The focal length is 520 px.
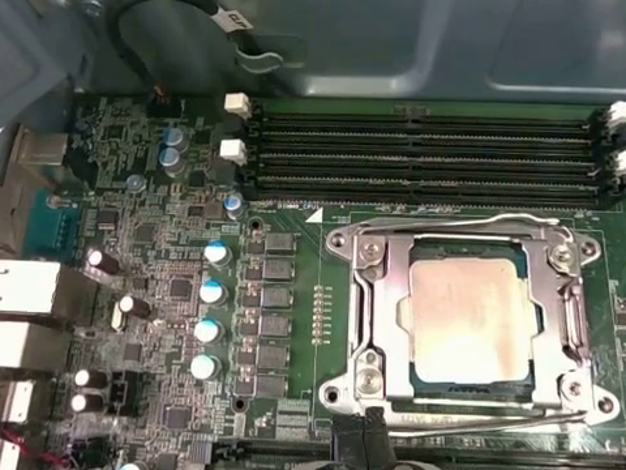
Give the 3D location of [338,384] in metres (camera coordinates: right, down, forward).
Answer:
(0.009, 0.052, 0.179)

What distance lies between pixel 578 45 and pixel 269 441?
17.5 centimetres

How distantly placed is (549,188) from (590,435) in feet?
0.292

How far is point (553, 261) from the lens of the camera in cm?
18.4

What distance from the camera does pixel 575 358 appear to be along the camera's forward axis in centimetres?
17.4

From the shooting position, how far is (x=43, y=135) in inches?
7.46

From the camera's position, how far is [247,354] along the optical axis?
0.184 meters

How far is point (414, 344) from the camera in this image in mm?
176

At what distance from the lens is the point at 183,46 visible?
0.630 feet

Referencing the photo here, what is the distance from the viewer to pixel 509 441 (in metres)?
0.170

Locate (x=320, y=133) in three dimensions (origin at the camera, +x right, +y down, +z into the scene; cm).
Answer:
(0.3, -4.1, 20.8)

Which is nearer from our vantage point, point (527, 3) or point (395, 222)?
point (527, 3)

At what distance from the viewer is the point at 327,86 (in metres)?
0.215

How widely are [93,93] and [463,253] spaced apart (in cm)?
16.6

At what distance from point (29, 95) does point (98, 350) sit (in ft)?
0.295

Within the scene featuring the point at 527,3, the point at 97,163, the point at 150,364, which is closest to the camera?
the point at 527,3

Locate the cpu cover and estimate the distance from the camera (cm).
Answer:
[372,306], 18.3 cm
